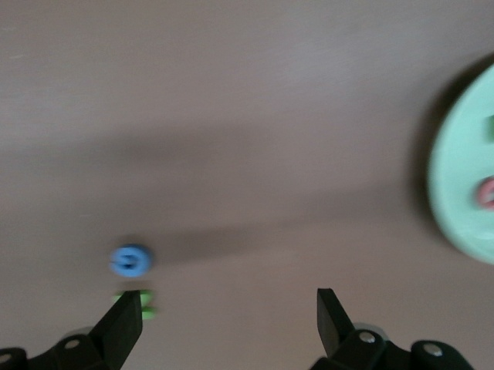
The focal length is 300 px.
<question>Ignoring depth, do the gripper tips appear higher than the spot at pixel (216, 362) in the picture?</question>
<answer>Yes</answer>
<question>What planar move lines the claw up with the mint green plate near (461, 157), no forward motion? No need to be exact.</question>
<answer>Right: 204mm and up: 73mm</answer>
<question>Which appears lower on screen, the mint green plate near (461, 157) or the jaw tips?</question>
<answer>The jaw tips</answer>
